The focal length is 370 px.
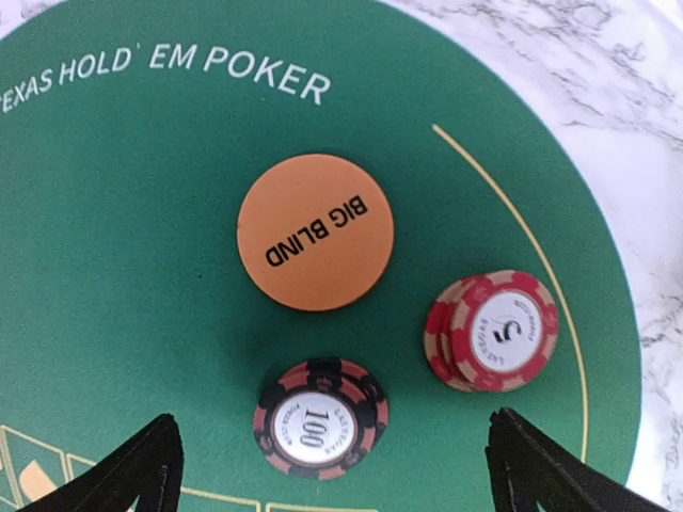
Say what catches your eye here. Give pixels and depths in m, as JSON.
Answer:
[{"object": "orange Big Blind disc", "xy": [315, 233], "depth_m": 0.113}]

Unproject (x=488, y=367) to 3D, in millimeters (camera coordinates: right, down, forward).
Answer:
(50, 36, 107)

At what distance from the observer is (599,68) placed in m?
0.122

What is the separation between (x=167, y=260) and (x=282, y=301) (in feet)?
0.139

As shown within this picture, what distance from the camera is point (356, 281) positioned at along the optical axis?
113 mm

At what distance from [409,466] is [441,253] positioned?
78mm

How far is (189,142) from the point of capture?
116mm

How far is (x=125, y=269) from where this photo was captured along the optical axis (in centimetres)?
11.6

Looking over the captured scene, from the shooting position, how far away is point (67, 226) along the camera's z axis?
11.5 cm

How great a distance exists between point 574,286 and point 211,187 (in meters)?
0.136

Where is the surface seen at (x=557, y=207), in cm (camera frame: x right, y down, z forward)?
(8.3, -1.7, 11.8)

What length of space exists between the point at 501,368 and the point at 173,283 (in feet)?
0.367

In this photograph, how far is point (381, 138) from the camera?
0.117 metres

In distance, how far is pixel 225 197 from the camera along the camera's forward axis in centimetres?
11.6

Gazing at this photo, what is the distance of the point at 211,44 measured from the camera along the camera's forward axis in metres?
0.117
